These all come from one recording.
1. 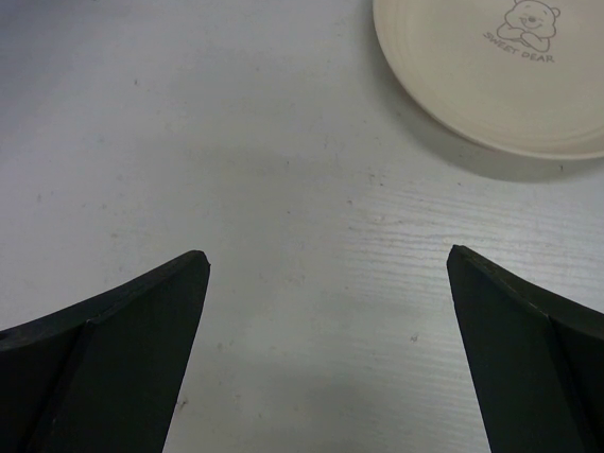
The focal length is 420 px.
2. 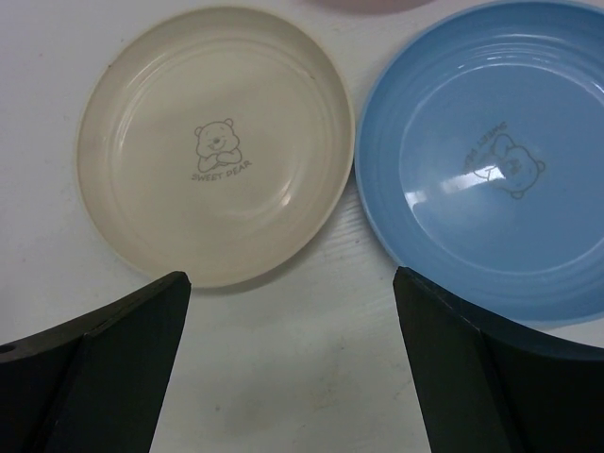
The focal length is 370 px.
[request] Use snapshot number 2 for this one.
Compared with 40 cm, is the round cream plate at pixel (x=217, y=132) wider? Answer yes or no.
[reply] no
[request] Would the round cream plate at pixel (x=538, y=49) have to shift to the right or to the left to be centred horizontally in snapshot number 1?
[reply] left
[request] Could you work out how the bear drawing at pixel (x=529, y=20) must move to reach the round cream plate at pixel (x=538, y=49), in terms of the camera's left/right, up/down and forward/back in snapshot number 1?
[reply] 0.3 cm right / 2.1 cm down / 0.6 cm back
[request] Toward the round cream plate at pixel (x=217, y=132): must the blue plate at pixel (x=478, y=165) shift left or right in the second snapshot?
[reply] left
